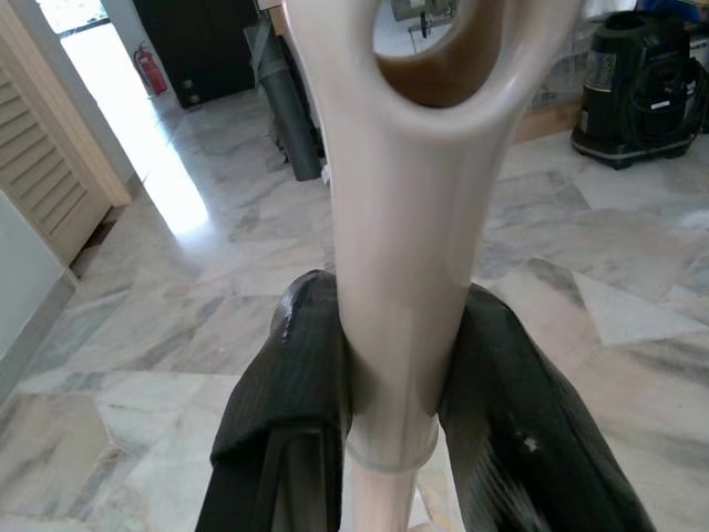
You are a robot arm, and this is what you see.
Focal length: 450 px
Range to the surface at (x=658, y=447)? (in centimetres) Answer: 78.3
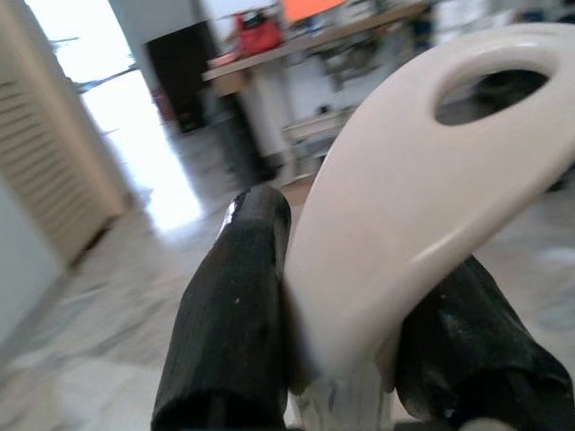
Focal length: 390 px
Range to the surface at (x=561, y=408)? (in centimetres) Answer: 6.5
